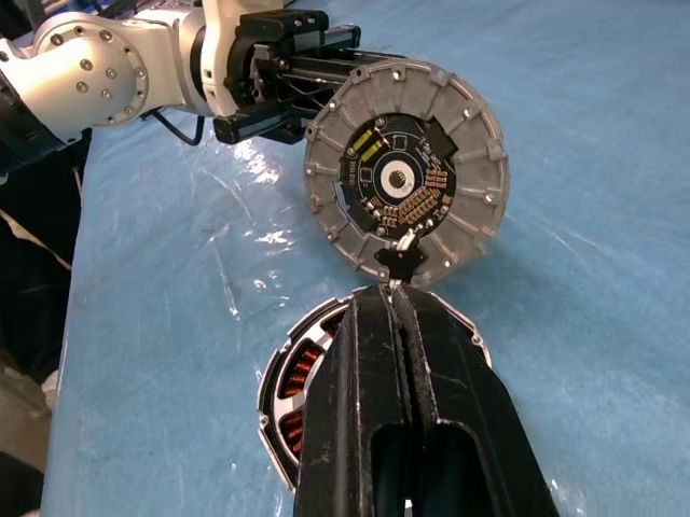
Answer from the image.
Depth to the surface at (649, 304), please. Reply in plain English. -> From the viewpoint of this photo, the surface at (649, 304) is 16.7 cm away.
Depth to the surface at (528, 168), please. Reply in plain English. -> From the viewpoint of this photo, the surface at (528, 168) is 24.0 cm away.
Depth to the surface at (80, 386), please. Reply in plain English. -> From the viewpoint of this photo, the surface at (80, 386) is 23.9 cm away.
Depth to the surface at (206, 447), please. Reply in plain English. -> From the viewpoint of this photo, the surface at (206, 447) is 18.4 cm away.
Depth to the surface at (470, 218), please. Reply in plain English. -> From the viewpoint of this photo, the surface at (470, 218) is 16.1 cm away.
